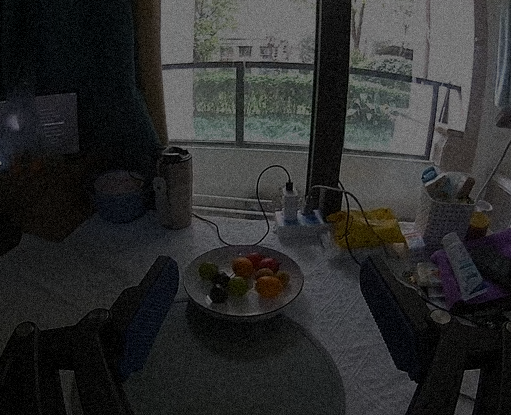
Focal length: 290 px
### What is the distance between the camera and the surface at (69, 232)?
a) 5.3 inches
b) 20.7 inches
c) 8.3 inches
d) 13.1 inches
b) 20.7 inches

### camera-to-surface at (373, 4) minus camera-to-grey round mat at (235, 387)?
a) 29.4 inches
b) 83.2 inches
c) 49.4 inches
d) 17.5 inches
c) 49.4 inches

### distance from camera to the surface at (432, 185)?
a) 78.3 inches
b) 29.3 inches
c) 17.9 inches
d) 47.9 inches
c) 17.9 inches

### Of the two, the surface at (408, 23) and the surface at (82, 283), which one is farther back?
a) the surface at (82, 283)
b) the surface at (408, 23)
b) the surface at (408, 23)

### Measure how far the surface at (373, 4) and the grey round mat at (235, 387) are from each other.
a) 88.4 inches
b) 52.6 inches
a) 88.4 inches

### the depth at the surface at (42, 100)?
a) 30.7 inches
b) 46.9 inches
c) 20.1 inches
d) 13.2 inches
c) 20.1 inches

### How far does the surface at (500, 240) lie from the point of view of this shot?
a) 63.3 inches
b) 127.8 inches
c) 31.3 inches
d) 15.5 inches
d) 15.5 inches

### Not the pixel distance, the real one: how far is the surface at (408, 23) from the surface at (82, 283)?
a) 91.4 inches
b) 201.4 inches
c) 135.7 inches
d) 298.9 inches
a) 91.4 inches

